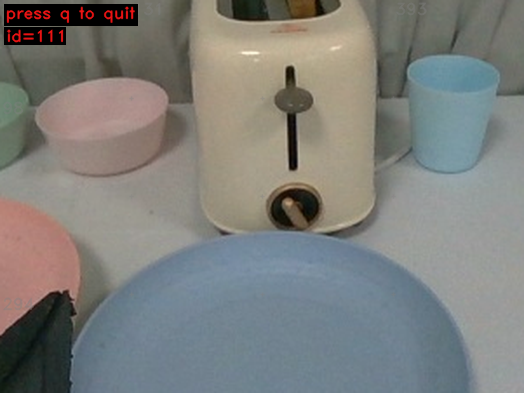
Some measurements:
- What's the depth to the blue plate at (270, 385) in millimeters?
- Approximately 416 mm.
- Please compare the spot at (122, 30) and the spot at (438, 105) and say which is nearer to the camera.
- The spot at (438, 105).
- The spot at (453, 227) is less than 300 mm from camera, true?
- Nope.
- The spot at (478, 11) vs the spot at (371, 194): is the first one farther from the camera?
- Yep.
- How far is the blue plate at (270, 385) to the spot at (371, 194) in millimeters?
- Approximately 175 mm.
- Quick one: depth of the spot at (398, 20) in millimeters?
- Approximately 649 mm.
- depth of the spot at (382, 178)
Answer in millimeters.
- Approximately 600 mm.
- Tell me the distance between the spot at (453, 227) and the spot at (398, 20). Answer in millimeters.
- Approximately 222 mm.
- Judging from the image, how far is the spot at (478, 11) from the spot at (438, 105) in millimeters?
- Approximately 138 mm.
